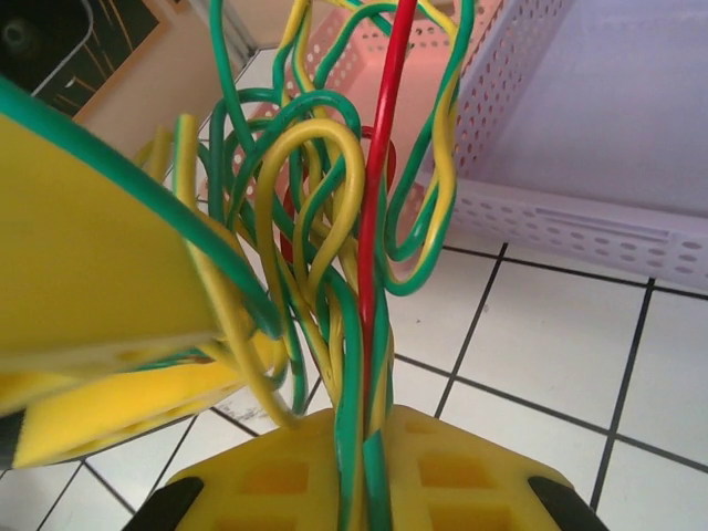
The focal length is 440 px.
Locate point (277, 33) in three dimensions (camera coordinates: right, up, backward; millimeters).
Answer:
(-127, 393, -721)

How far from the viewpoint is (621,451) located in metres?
0.244

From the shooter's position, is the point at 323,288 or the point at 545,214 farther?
the point at 545,214

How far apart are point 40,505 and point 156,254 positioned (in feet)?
1.616

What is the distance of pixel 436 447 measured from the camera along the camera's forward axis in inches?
2.82

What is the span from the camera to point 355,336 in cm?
7.1

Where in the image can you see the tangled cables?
(333, 245)

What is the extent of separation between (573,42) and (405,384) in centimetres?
36.4

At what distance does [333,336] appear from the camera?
0.257ft

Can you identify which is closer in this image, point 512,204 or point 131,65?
point 512,204

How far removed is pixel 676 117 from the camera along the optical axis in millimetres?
333

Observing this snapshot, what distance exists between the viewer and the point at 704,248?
0.746ft

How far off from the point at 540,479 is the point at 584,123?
38.0 cm

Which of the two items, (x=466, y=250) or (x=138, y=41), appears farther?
(x=138, y=41)

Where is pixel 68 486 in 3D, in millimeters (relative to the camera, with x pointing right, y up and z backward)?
(-268, -202, -405)

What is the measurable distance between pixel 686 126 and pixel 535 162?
0.349 ft

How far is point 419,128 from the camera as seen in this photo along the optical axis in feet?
1.462

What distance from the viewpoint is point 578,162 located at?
1.150ft
